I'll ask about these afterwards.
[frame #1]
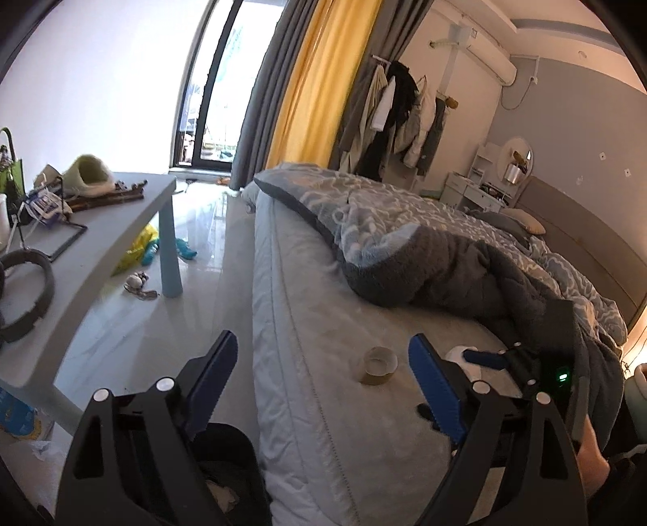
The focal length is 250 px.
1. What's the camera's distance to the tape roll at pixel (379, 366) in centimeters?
27.7
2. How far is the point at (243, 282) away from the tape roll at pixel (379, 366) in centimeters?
84.8
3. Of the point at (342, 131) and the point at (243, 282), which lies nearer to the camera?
point at (243, 282)
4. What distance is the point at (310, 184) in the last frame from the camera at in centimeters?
71.3
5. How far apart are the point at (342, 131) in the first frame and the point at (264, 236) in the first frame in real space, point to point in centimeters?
134.6
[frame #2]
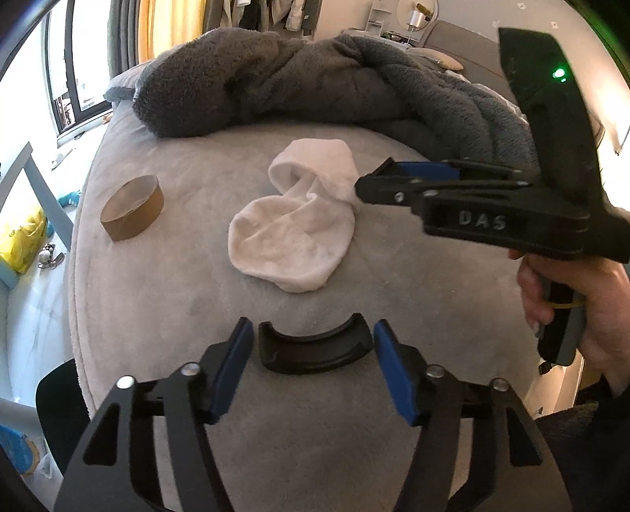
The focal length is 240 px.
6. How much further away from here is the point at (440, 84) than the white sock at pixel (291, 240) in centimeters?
11.8
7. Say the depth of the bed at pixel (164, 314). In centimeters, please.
11.2
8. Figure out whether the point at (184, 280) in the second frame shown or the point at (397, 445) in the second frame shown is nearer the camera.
point at (397, 445) in the second frame shown
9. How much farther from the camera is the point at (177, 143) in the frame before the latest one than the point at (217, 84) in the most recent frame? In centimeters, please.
153.8
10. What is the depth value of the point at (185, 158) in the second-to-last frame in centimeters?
189.2
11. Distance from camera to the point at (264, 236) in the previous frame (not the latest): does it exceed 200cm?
no
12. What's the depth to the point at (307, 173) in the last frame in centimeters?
17.2
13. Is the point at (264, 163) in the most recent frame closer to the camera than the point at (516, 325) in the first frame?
yes
